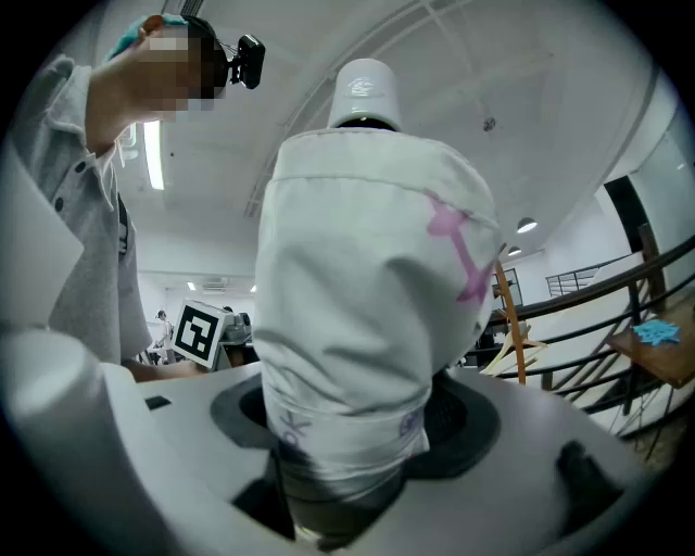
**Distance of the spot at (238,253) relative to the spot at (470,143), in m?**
4.962 m

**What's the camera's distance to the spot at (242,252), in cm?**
312.7 cm

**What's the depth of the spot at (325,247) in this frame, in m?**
0.052 m

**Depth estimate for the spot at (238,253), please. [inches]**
121.0 in

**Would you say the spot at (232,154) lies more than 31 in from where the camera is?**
yes

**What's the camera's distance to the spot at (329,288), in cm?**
5.3 cm

